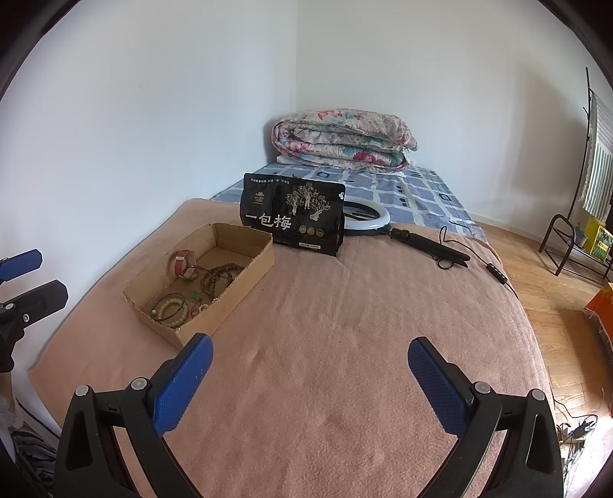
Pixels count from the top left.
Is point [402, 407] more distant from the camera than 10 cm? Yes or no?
Yes
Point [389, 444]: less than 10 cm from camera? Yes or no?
No
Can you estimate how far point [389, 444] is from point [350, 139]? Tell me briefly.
In the real scene, point [350, 139] and point [389, 444] are separated by 119.9 cm, point to point.
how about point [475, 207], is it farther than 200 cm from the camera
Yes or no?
No
